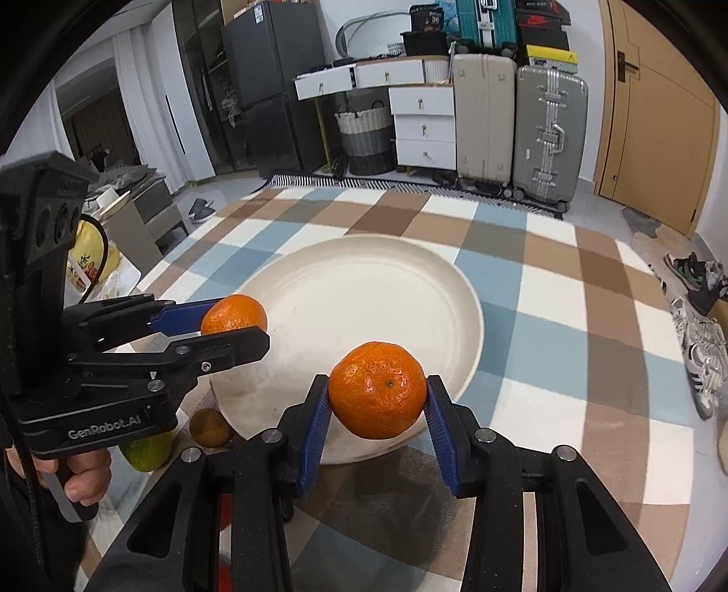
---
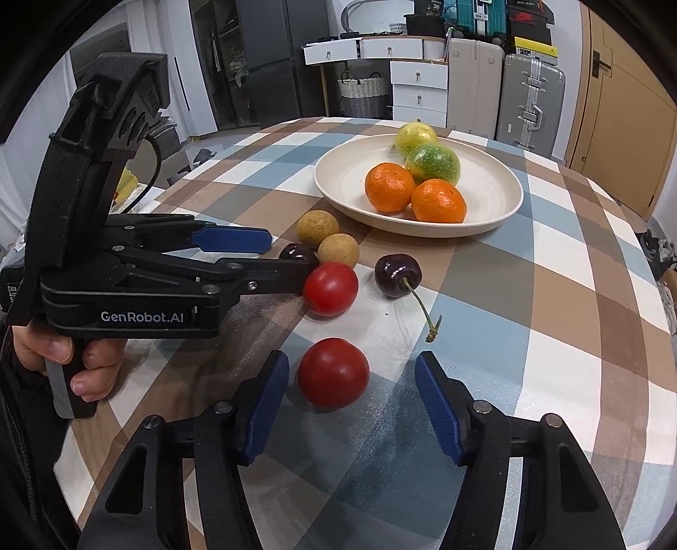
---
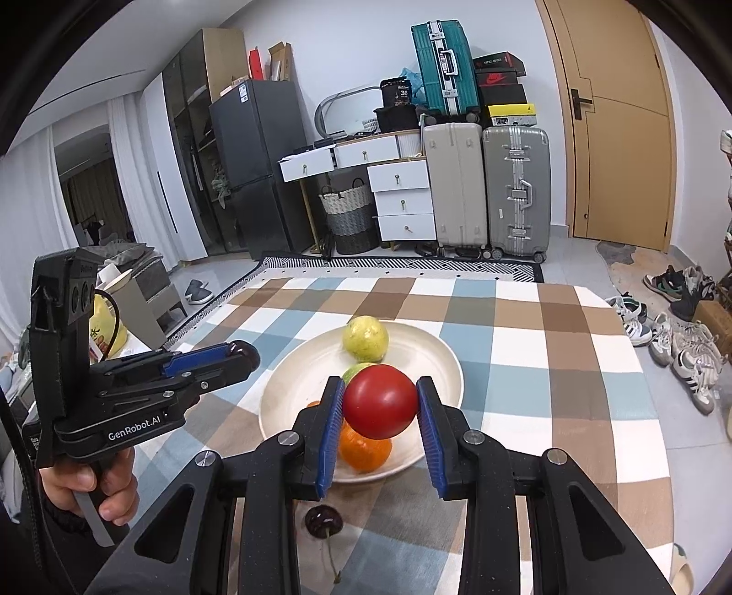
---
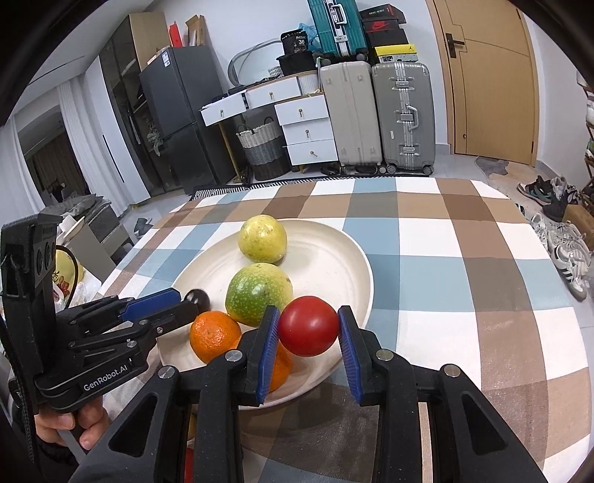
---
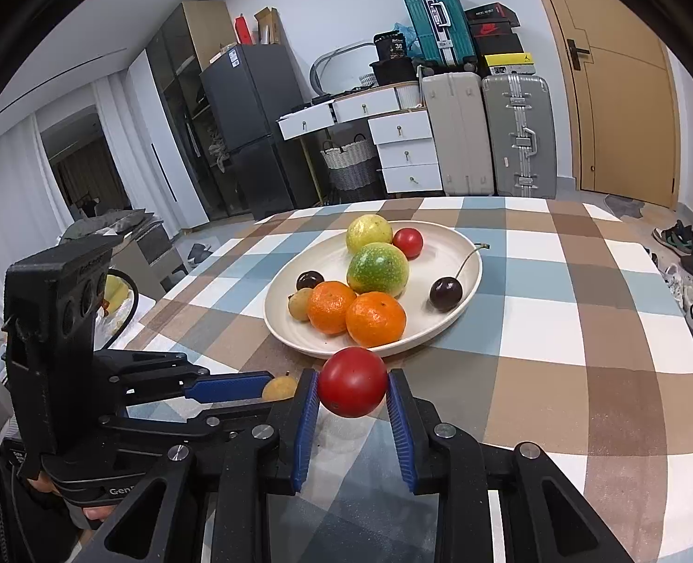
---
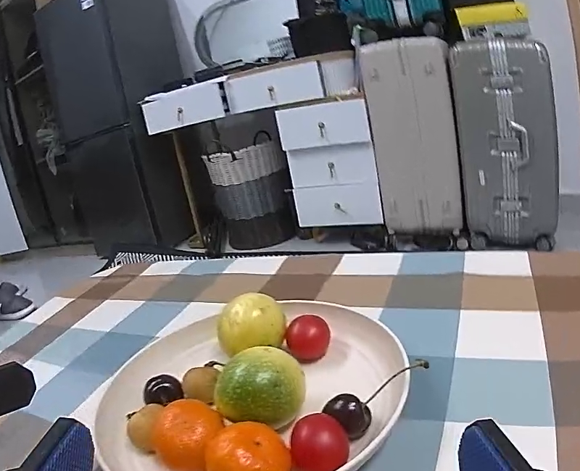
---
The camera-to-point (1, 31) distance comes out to 256.7 cm.
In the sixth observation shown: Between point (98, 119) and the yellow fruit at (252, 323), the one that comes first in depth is the yellow fruit at (252, 323).
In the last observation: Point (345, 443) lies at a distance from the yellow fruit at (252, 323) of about 12.7 cm.
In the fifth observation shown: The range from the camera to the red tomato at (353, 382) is 11.1 cm.
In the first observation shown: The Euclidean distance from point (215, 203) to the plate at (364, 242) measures 262.3 cm.
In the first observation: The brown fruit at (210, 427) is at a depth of 15.4 cm.
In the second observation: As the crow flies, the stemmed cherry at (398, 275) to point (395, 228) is 4.7 cm.
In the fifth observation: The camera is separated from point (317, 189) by 239.6 cm.
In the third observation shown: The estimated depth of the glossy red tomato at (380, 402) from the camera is 10.6 cm.
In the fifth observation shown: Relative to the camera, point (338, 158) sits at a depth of 191.4 cm.
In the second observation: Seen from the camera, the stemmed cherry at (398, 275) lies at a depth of 15.6 cm.
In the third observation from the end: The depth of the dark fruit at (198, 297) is 19.6 cm.
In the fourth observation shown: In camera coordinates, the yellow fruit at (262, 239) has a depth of 22.5 cm.
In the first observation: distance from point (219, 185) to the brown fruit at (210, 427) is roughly 339.9 cm
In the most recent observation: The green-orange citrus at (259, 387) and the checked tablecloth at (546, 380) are 19.3 cm apart.
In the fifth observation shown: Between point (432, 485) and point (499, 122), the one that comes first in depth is point (432, 485).
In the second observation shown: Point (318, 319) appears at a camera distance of 16.4 cm.
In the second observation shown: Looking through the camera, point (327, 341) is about 12.3 cm away.
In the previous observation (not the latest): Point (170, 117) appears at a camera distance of 260.7 cm.
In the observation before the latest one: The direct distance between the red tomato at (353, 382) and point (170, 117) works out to 393.8 cm.
